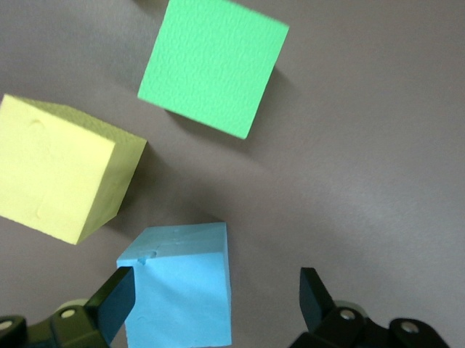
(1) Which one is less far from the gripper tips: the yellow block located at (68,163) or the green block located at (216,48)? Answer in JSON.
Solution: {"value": "yellow block"}
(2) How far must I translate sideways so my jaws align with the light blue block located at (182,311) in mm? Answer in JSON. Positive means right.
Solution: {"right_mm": -20}
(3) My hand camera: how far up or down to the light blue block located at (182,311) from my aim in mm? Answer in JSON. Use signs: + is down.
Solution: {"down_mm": 14}
